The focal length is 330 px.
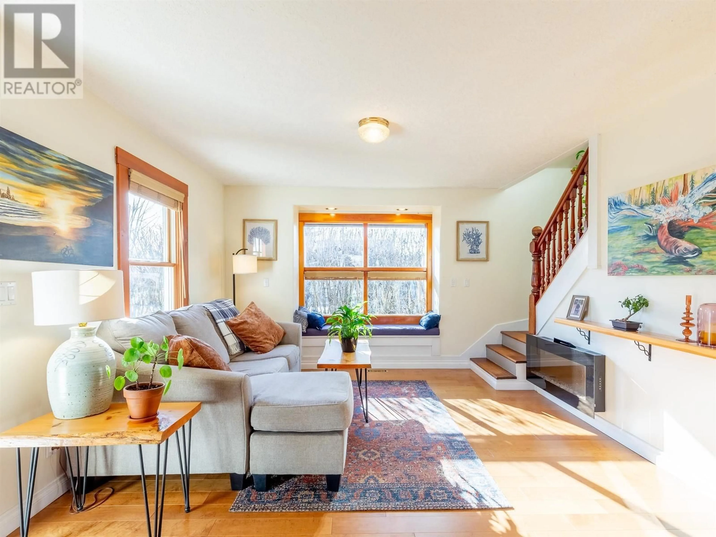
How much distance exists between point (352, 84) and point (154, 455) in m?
2.43

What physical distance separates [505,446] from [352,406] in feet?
4.19

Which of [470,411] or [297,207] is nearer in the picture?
[470,411]

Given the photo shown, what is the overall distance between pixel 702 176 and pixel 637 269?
68 centimetres

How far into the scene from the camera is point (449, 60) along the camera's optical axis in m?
1.77

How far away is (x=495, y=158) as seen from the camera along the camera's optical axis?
333 centimetres

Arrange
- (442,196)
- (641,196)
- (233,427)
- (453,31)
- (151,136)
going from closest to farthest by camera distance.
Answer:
(453,31), (233,427), (641,196), (151,136), (442,196)

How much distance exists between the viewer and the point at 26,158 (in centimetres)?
166

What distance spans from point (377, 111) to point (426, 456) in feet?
7.94

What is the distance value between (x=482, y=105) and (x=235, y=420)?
8.19 ft

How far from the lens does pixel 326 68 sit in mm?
1847

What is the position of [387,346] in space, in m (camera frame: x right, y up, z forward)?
(0.39, -1.04, 4.42)

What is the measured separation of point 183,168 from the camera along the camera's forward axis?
3.30 m

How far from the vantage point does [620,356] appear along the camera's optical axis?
8.24 ft

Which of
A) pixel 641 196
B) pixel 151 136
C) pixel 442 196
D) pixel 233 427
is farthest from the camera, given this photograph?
pixel 442 196

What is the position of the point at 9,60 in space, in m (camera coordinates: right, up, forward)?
(-1.68, 1.01, 1.61)

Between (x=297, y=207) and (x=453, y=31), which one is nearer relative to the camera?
(x=453, y=31)

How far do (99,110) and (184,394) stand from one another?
192 cm

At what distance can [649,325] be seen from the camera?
2.26m

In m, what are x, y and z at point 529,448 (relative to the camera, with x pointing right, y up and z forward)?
(1.23, -1.30, 2.39)

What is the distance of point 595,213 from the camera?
2.75 metres

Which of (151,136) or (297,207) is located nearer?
(151,136)

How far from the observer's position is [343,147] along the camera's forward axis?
3021 mm
